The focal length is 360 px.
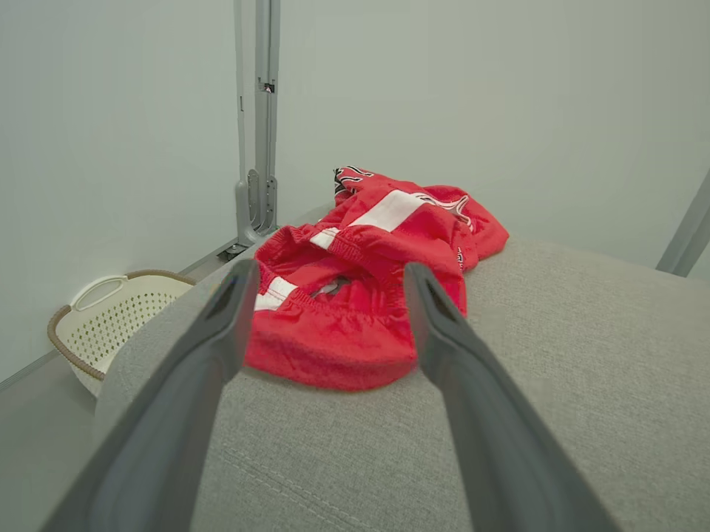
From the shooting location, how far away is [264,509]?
209mm

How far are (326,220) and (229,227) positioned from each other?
0.622 m

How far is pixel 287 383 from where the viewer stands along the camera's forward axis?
26.1 cm

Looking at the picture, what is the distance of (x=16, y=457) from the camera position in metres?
0.431

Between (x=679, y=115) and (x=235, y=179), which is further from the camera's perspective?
(x=235, y=179)

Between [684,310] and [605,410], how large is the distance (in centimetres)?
21.4

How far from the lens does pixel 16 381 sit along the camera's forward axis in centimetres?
51.4

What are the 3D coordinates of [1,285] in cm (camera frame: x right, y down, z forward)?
(-50.3, 2.9, 44.9)

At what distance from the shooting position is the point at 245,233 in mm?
973

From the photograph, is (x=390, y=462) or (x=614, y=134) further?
(x=614, y=134)

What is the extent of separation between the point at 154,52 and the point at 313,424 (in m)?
0.662

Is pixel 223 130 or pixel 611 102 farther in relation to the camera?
pixel 223 130

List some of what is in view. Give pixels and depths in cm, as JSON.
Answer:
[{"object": "garment", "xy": [360, 295], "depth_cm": 32.2}]

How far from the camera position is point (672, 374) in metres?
0.307

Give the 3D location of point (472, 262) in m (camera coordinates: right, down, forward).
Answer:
(0.123, -0.004, 0.399)

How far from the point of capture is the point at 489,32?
69.0 centimetres

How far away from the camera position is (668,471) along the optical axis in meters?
0.239

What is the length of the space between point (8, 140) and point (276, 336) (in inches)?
18.88
